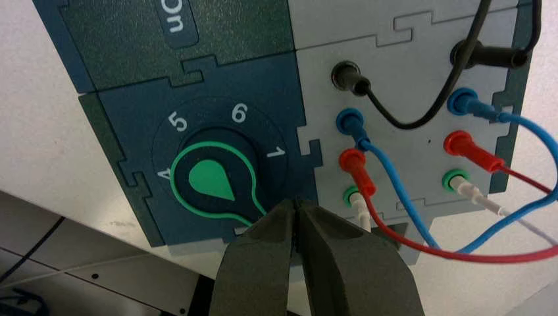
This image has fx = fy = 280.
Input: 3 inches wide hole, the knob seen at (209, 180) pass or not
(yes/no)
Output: Yes.
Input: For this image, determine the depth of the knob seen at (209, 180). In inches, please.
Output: 5.2 inches.
